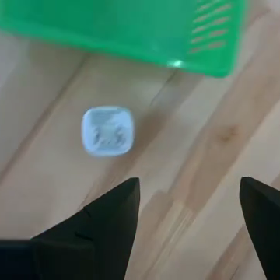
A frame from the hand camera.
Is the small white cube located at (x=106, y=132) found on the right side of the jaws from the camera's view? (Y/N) N
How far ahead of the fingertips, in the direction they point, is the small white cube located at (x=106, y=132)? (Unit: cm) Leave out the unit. 4.7
